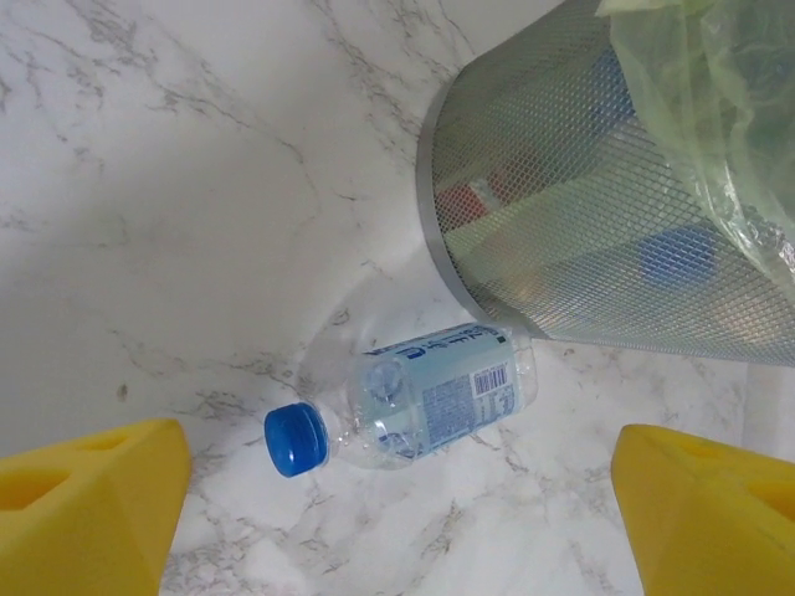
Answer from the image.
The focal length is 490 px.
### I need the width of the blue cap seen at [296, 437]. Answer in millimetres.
My estimate is 28 millimeters.

